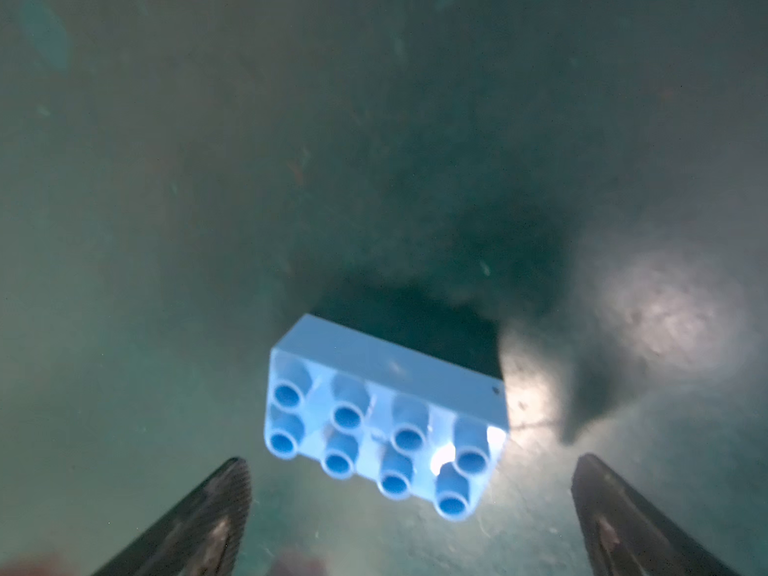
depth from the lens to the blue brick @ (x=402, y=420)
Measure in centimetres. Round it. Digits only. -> 8
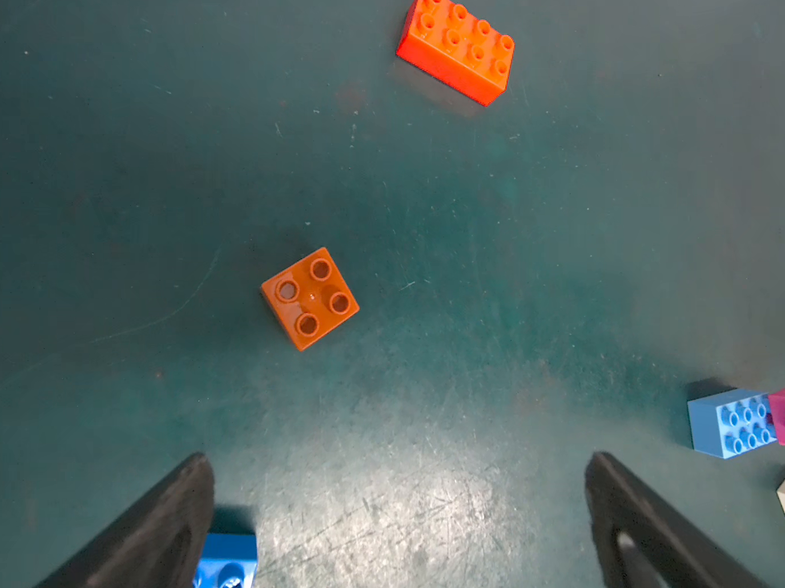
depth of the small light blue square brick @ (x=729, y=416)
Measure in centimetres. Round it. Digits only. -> 25
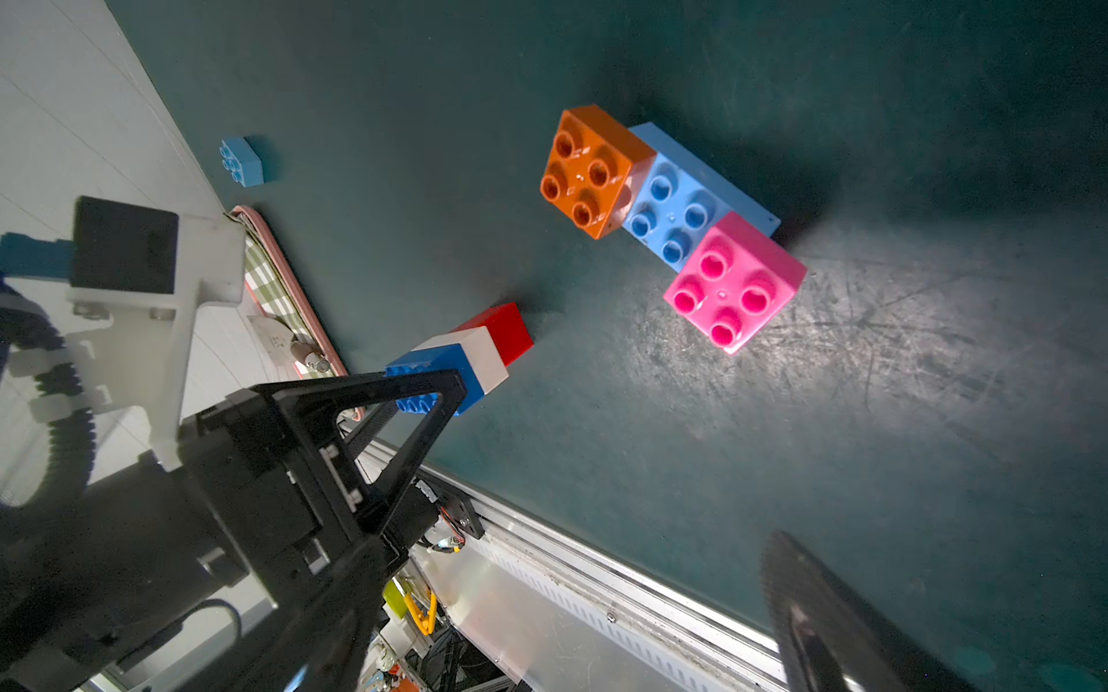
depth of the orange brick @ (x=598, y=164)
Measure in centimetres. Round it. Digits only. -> 14
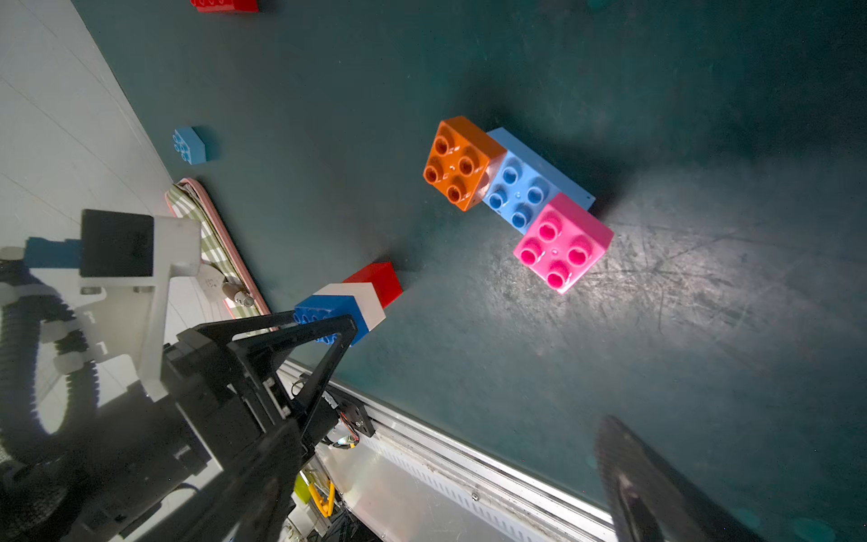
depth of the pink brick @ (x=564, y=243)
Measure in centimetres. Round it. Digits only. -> 14
